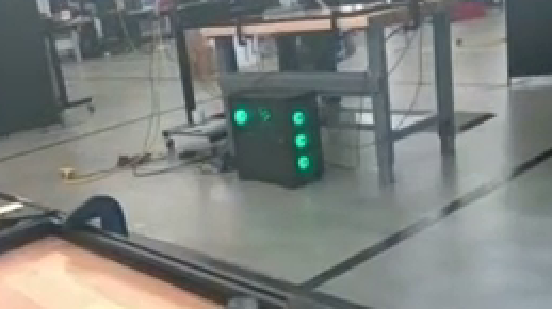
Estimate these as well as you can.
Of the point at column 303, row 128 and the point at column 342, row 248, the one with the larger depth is the point at column 303, row 128.
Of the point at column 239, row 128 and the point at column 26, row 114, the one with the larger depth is the point at column 26, row 114.
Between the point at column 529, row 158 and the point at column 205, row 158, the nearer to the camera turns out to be the point at column 529, row 158.
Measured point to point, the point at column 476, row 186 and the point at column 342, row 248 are 3 ft apart.
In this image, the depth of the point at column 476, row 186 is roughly 11 ft.
